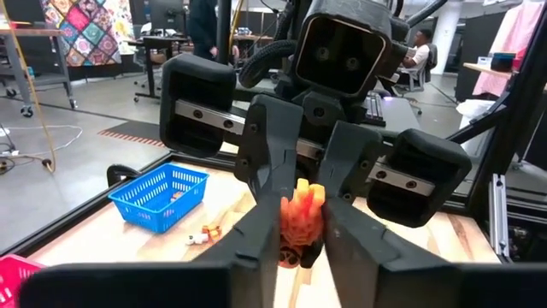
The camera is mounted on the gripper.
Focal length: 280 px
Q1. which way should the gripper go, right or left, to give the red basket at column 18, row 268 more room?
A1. right

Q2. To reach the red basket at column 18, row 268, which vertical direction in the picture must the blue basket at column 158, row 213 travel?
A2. down

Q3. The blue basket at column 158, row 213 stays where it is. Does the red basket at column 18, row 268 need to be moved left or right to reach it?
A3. right

